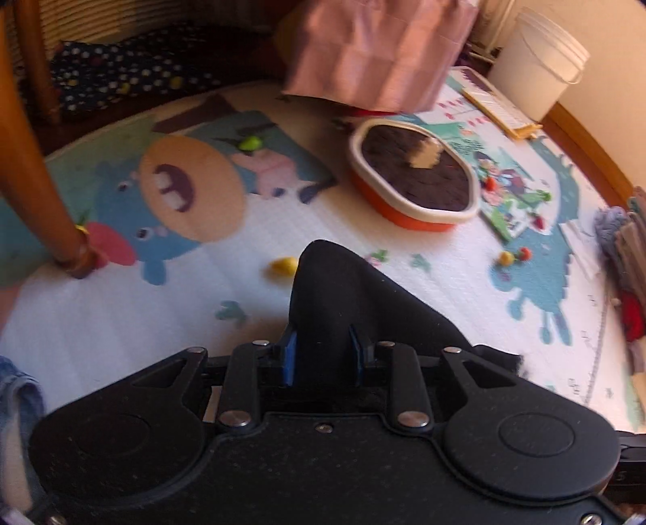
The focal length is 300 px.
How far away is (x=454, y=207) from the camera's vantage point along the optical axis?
1.045ft

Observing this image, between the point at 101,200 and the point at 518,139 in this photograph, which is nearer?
the point at 101,200

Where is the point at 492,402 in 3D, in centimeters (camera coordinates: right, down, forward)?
(4.0, 3.4, 5.9)

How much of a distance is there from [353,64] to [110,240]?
28.3 centimetres

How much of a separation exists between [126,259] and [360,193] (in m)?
0.256

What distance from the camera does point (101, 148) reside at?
0.284 meters

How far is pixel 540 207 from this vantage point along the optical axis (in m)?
0.448

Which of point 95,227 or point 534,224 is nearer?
point 95,227

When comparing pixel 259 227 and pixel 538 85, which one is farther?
pixel 538 85

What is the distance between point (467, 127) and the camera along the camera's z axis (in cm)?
52.1

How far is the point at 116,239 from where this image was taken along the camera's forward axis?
23.6cm

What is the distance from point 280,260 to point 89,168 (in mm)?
269

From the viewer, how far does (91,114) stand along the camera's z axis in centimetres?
30.9

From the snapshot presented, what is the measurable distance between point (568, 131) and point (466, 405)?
1650 mm

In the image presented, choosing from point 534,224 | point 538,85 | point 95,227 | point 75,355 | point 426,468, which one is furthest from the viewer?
point 538,85

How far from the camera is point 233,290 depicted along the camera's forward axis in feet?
0.799

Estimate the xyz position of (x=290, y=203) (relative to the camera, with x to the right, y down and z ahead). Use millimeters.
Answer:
(-36, -59, 305)

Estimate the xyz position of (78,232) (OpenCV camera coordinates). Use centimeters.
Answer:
(-21.6, -2.6, 19.7)

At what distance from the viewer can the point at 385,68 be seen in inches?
9.81

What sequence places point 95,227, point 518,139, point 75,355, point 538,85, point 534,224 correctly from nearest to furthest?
point 75,355 → point 95,227 → point 534,224 → point 518,139 → point 538,85

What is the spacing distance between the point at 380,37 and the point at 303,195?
0.602 ft

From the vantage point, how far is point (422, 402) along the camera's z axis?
6.4 centimetres

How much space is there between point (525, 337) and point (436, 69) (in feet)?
1.069
